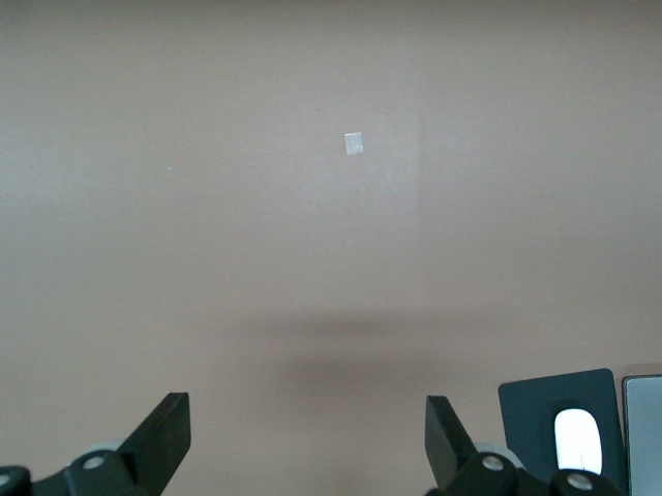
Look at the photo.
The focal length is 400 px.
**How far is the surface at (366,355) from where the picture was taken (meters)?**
0.595 meters

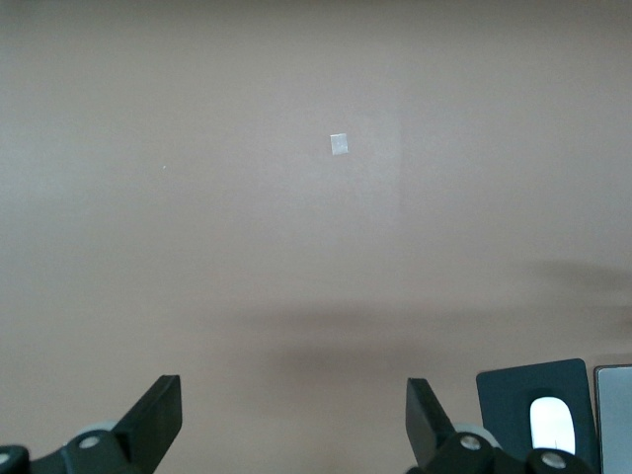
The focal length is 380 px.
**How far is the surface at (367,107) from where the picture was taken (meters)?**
0.572 meters

